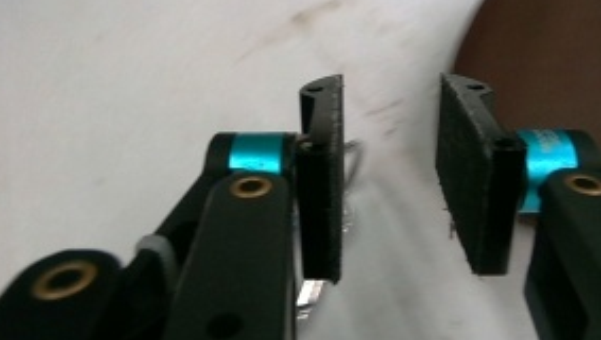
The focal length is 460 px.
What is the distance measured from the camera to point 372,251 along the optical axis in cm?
14.3

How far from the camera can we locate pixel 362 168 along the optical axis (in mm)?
158

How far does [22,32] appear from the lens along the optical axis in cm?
21.7

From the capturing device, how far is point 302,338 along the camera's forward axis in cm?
13.3

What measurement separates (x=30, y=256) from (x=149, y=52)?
0.091 metres

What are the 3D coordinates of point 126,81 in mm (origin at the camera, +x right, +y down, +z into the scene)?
(-70, -36, 193)

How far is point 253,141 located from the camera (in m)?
0.091

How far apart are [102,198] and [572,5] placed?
175 mm

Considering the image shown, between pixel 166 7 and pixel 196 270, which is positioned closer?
pixel 196 270

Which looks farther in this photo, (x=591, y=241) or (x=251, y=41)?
(x=251, y=41)

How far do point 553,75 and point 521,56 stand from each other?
0.012 m

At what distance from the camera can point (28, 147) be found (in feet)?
0.597

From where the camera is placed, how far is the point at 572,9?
0.146 m

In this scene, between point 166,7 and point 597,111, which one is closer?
point 597,111

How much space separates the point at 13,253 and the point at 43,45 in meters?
0.098

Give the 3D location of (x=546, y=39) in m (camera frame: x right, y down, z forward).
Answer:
(0.081, -0.043, 0.141)

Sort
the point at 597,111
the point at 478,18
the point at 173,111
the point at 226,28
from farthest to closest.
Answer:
the point at 226,28 → the point at 173,111 → the point at 478,18 → the point at 597,111

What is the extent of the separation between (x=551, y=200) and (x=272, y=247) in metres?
0.044

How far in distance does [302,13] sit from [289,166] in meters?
0.134

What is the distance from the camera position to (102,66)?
7.87 inches

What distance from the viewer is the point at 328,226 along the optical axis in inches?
3.46

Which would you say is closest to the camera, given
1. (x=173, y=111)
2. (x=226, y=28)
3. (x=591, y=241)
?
(x=591, y=241)

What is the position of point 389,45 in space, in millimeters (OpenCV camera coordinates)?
(37, -52, 186)
